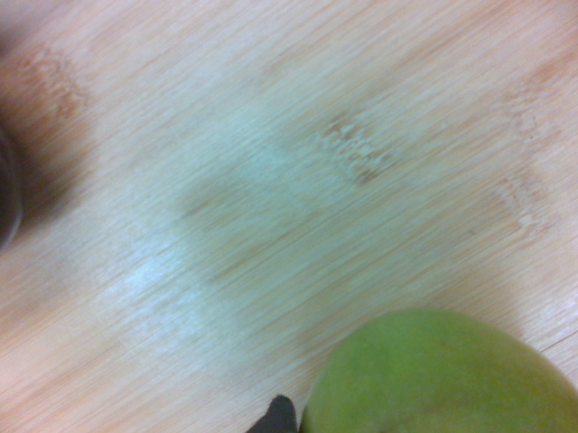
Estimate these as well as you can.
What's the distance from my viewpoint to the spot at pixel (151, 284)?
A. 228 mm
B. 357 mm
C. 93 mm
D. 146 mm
D. 146 mm

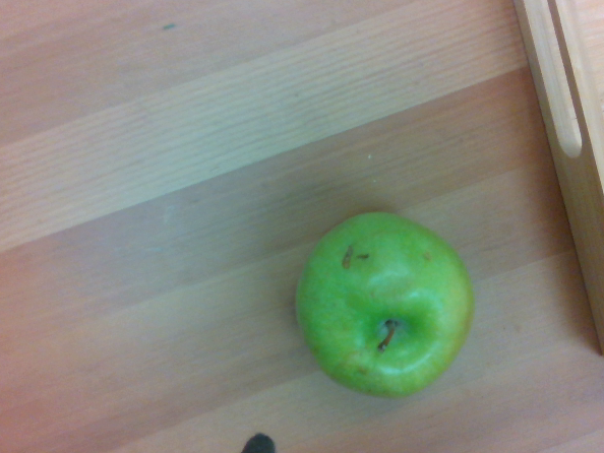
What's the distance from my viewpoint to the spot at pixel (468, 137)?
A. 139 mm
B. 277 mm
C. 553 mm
B. 277 mm

